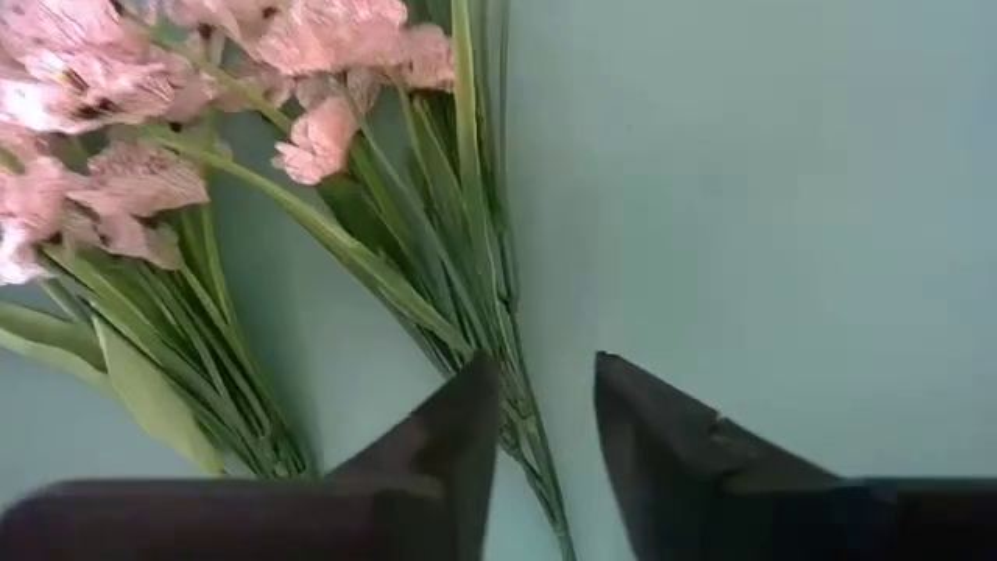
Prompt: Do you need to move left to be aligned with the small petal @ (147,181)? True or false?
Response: True

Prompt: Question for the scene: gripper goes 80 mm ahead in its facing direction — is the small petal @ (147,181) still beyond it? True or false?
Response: False

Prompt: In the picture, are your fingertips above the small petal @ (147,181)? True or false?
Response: False

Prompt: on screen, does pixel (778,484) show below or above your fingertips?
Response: Below

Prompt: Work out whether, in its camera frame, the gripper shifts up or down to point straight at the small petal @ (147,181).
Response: up

